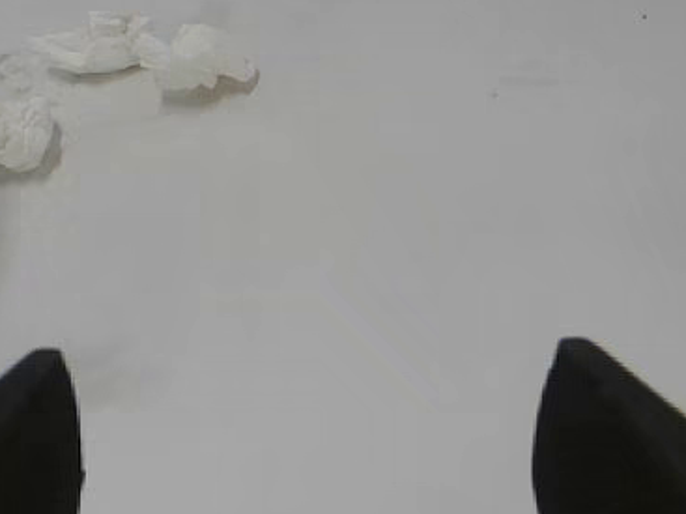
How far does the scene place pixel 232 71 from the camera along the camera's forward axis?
476mm

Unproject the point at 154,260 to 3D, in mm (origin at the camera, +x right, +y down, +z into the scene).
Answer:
(-86, 2, 416)

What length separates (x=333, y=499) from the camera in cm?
35.4

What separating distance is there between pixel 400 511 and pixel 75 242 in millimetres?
191

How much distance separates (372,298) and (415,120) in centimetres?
11.3

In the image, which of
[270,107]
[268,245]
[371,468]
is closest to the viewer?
[371,468]

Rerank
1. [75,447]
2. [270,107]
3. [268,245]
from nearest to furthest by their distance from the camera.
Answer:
[75,447]
[268,245]
[270,107]

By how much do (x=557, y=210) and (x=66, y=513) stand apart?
1.187ft

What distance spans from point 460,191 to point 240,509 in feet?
0.614

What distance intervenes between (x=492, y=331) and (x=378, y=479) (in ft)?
0.280

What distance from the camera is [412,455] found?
0.367 metres

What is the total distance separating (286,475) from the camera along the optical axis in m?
0.359

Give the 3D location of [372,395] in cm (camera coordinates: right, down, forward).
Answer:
(1.2, 5.7, 38.1)

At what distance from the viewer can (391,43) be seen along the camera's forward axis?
1.667ft

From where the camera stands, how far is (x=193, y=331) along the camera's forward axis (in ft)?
1.295

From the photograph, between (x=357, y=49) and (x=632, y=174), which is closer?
(x=632, y=174)

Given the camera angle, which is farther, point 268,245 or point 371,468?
point 268,245

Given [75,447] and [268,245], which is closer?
[75,447]

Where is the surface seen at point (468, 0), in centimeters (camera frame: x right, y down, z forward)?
(7.3, -14.9, 53.2)

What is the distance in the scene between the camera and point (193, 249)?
420 millimetres

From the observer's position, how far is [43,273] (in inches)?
16.12

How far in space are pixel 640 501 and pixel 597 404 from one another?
1.3 centimetres

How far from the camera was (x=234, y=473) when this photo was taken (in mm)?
358
